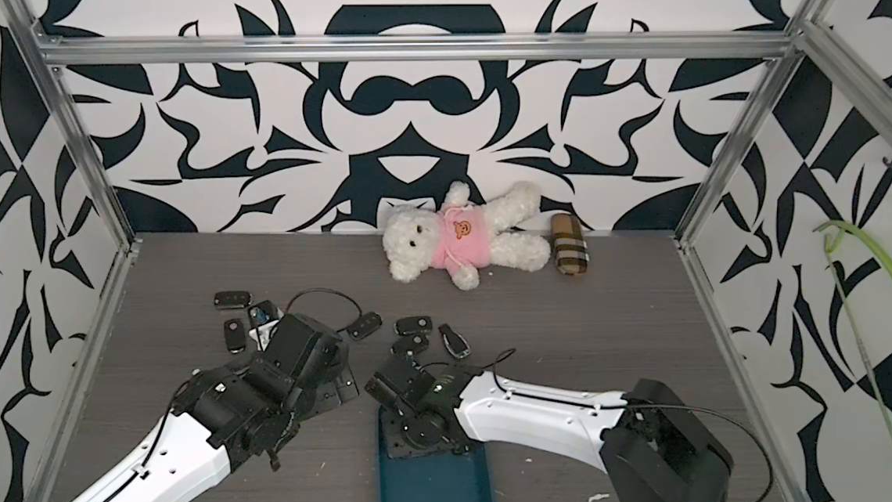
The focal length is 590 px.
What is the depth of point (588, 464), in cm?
54.3
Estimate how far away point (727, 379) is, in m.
1.030
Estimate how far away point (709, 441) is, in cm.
52.9
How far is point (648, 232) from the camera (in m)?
1.258
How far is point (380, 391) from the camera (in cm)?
74.1
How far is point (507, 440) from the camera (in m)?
0.614
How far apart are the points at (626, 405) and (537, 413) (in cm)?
8.2
